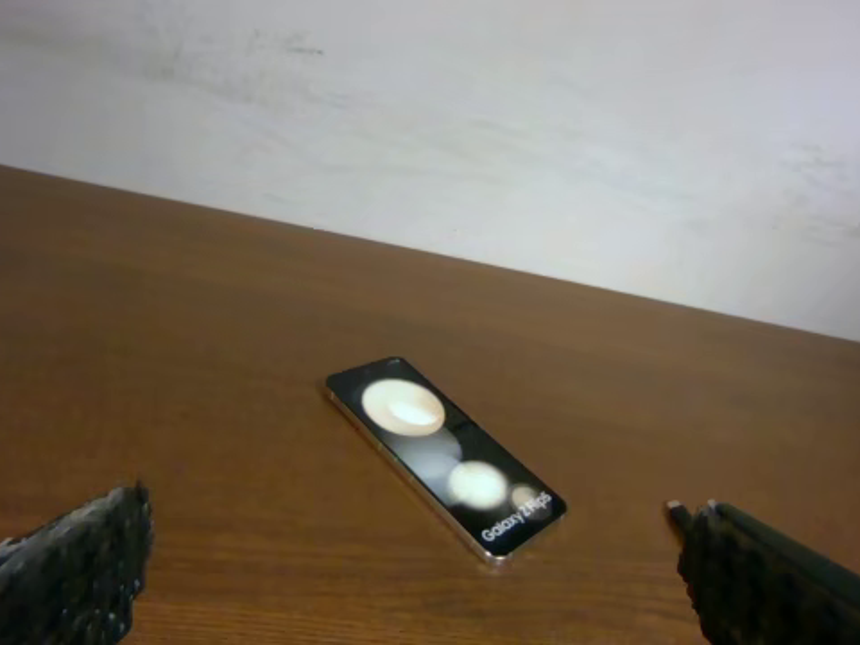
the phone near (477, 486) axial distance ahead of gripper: 7.7 in
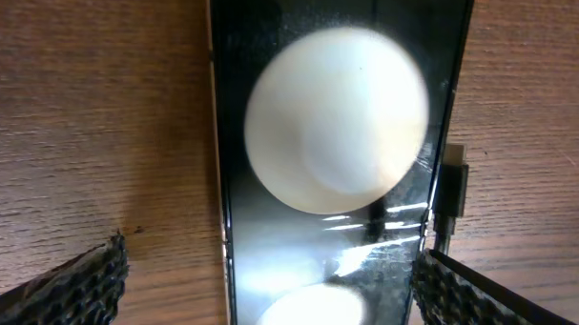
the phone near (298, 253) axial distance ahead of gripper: 0.3 in
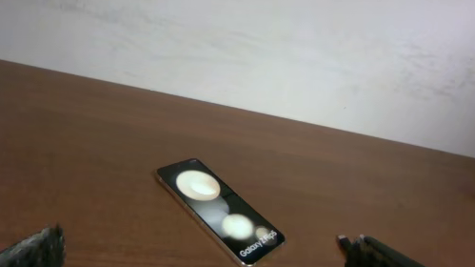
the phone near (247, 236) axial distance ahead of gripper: 7.3 in
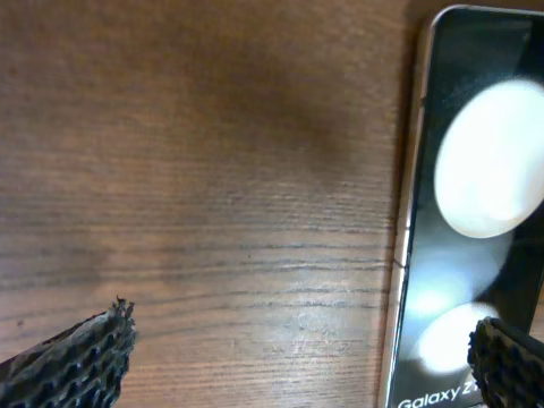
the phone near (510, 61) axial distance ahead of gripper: 2.1 in
